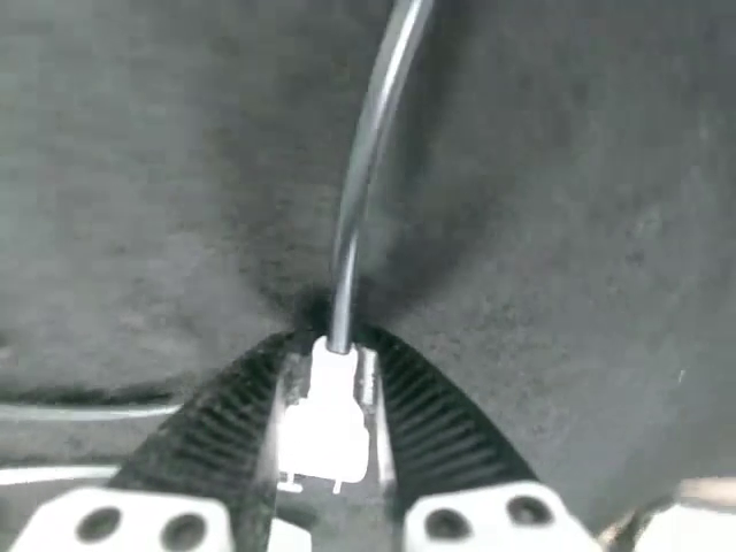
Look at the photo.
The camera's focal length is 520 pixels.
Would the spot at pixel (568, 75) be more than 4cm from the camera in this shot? yes
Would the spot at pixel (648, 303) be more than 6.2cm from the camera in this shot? yes
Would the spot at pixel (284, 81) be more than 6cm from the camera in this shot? yes
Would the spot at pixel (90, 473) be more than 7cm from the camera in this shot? yes
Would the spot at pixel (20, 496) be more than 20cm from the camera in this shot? no
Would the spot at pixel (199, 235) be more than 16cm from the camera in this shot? no
